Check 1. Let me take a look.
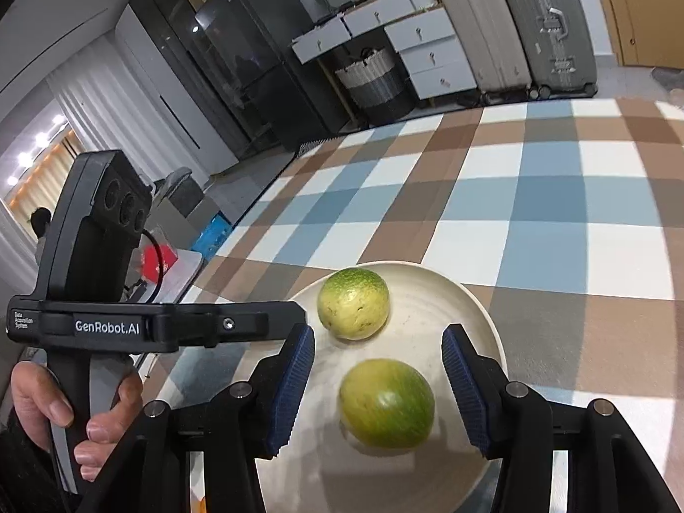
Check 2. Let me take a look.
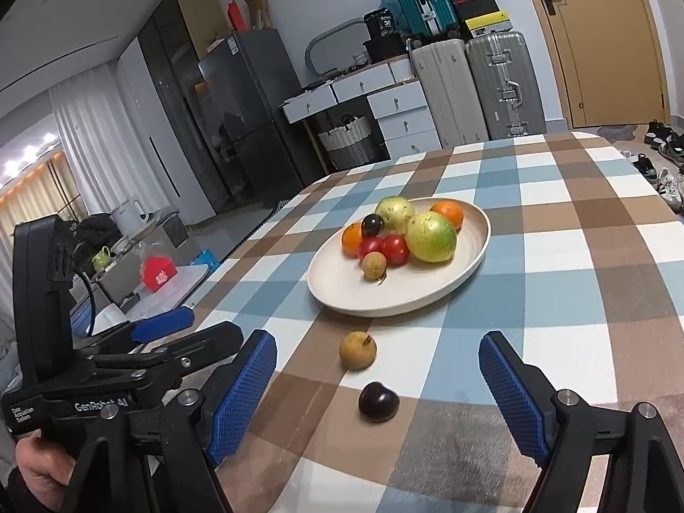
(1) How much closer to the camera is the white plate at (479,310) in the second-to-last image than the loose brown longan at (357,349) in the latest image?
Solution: 2.1 inches
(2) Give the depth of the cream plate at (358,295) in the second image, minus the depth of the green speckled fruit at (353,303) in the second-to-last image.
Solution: 4.5 inches
